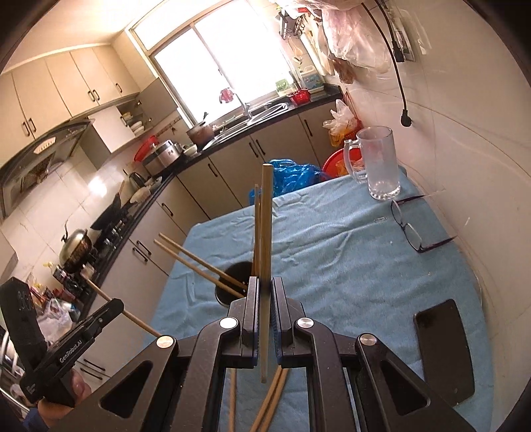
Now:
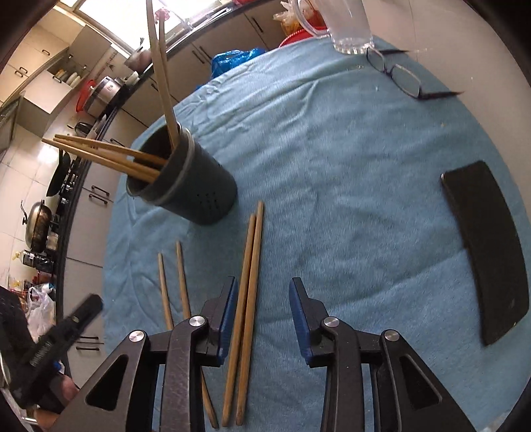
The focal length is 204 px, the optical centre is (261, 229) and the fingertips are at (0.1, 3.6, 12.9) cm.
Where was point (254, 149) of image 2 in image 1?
[299, 281]
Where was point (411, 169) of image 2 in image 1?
[396, 310]
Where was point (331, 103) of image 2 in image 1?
[357, 254]
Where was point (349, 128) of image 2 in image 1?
[364, 278]
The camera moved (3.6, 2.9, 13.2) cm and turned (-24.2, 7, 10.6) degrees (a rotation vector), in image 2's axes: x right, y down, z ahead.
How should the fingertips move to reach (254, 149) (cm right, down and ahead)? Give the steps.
In image 1: (299, 281)
Lens distortion: too large to triangulate
Depth ~ 23.9 cm
Right of the camera ~ -1.0 cm
Down from the camera ~ -9.9 cm
Offset = (right, down, depth) - fingertips = (-1.0, -9.9, 23.9) - (0.1, 3.6, 12.9) = (-1.1, -13.5, 11.0) cm
Between the fingers? no
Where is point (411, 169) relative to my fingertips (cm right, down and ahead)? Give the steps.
In image 1: (396, 310)
Lens distortion: too large to triangulate
Depth ~ 14.7 cm
Right of the camera ~ 14.1 cm
Down from the camera ~ -5.6 cm
Offset = (right, down, depth) - fingertips = (14.1, -5.6, 14.7) - (0.1, 3.6, 12.9) = (14.0, -9.2, 1.8) cm
Between the fingers? no
